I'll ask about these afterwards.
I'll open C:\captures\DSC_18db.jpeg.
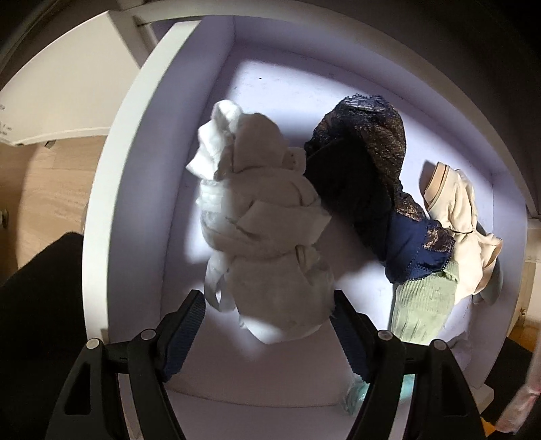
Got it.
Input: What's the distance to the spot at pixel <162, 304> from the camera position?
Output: 14.4 cm
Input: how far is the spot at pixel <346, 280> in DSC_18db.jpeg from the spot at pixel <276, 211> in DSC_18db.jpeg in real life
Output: 10.8 cm
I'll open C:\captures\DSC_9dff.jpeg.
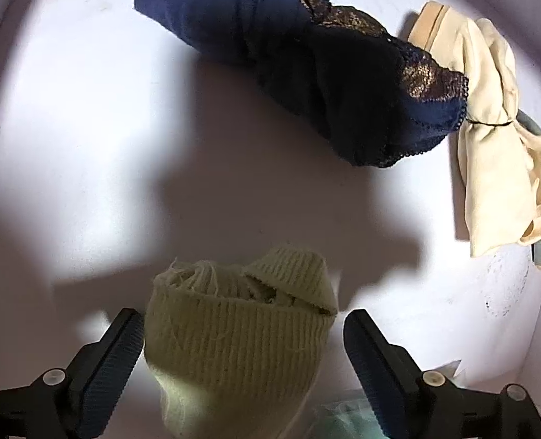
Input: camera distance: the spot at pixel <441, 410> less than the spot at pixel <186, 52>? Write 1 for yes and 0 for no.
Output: 1
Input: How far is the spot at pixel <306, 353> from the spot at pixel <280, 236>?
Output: 6.5 cm
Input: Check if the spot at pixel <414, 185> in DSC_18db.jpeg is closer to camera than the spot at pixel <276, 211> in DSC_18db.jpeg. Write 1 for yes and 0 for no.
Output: 0
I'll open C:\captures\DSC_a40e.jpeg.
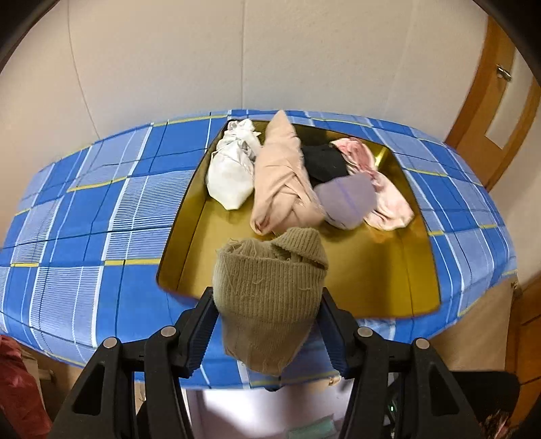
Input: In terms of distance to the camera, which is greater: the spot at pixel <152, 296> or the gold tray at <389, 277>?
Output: The gold tray at <389, 277>
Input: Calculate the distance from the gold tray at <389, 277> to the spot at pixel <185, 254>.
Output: 24.6 cm
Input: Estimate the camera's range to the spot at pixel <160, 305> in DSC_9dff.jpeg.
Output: 9.2 cm
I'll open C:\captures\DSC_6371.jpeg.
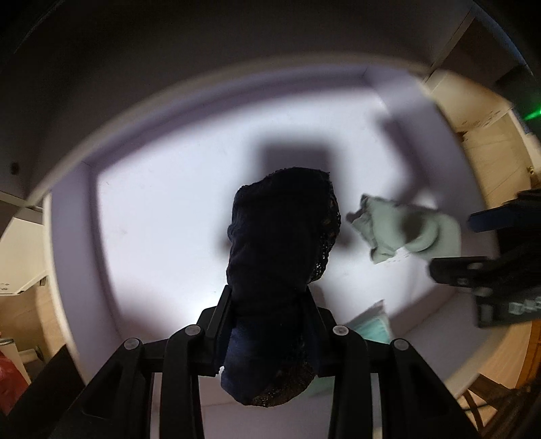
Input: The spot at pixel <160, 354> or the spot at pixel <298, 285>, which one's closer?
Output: The spot at pixel <160, 354>
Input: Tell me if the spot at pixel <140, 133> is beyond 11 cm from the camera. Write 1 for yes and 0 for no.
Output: 1
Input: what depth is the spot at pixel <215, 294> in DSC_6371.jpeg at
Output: 18.1 cm
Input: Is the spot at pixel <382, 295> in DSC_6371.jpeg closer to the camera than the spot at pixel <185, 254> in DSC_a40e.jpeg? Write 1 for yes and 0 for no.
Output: 1
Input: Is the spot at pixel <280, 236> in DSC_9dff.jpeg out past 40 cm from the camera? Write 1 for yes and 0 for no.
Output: 0
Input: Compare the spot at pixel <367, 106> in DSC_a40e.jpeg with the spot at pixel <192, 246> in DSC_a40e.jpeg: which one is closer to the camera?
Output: The spot at pixel <192, 246> in DSC_a40e.jpeg
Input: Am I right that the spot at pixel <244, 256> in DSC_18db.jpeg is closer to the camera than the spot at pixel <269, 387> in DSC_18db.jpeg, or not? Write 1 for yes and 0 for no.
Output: 1
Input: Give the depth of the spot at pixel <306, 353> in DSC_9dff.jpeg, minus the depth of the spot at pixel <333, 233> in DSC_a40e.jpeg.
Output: -16.0 cm
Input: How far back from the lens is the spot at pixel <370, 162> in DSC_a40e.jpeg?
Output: 26.6 cm
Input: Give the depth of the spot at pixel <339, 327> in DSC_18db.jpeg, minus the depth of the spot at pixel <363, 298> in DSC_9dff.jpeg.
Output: -7.6 cm
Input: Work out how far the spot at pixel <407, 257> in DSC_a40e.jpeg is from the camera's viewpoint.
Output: 22.7 cm
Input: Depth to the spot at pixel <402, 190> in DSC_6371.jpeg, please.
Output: 18.4 cm
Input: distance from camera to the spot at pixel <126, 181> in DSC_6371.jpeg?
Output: 18.9 cm
